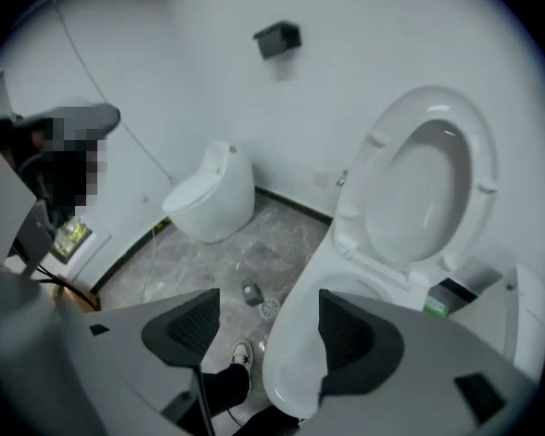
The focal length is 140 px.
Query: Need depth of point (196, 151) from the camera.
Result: approx. 4.2 feet
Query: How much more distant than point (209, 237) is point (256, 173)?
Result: approx. 0.8 feet
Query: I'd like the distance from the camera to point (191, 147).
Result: approx. 4.0 feet
